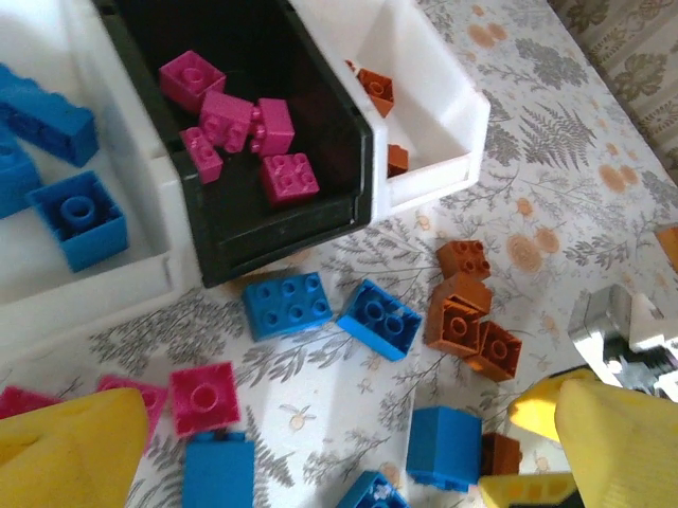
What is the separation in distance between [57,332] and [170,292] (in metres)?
0.051

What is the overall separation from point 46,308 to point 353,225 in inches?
6.85

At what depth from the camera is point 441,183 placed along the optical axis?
321mm

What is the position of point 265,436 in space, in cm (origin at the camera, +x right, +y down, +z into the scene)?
(-4.4, 10.3, 23.3)

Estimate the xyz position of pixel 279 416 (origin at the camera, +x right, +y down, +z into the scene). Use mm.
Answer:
(-37, 94, 240)

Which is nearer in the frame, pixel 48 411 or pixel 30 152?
pixel 48 411

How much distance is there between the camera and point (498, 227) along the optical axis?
0.381 meters

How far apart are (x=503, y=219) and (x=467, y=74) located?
0.452 ft

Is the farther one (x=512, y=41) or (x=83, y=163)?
(x=512, y=41)

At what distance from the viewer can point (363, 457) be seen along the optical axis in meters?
0.249

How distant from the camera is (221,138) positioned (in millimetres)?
286

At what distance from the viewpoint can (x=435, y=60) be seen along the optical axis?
0.332 metres

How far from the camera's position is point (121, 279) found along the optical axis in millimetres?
198

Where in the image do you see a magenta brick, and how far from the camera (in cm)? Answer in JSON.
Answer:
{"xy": [203, 397], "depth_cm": 21.0}

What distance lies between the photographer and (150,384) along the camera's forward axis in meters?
0.205

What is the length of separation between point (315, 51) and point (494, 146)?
9.53 inches

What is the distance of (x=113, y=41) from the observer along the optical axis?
20.8 centimetres

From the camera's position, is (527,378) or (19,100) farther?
(527,378)
